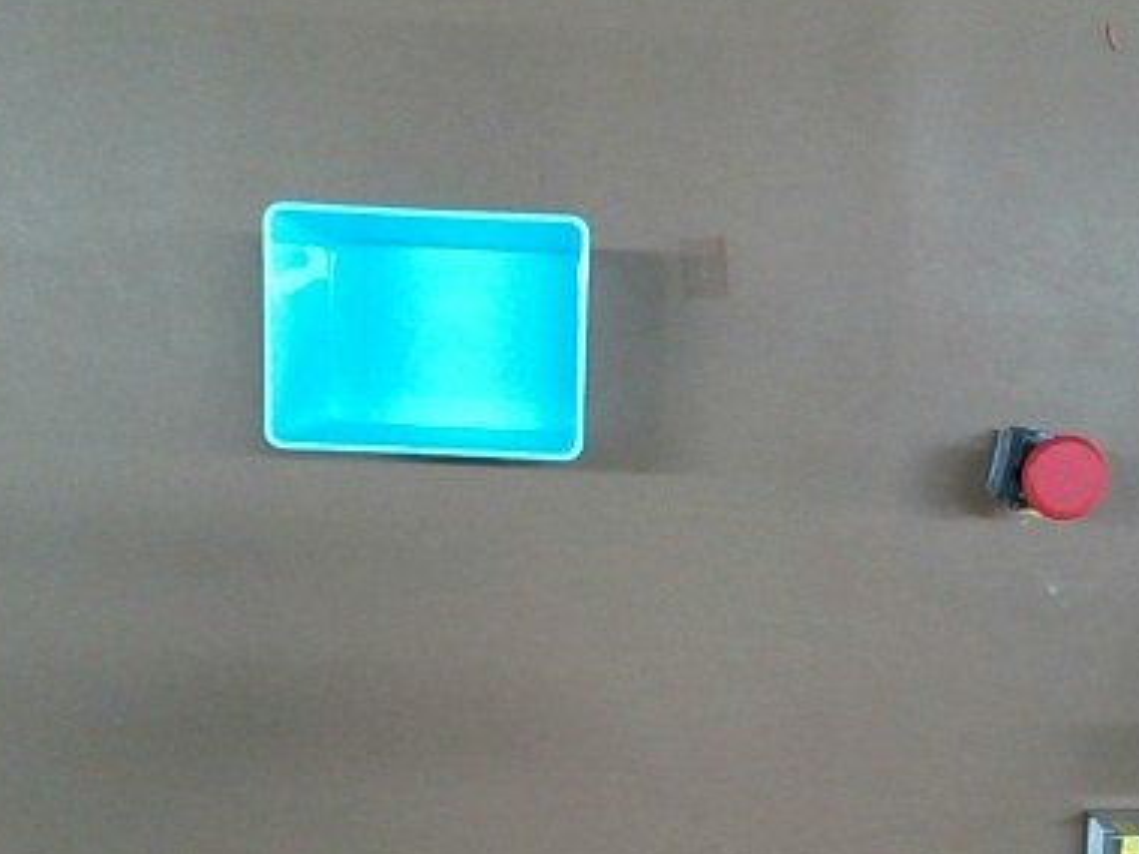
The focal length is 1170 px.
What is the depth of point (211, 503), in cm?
59.7
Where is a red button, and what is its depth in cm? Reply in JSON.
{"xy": [1062, 476], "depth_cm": 52.3}
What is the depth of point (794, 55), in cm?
56.6
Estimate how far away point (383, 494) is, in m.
0.60
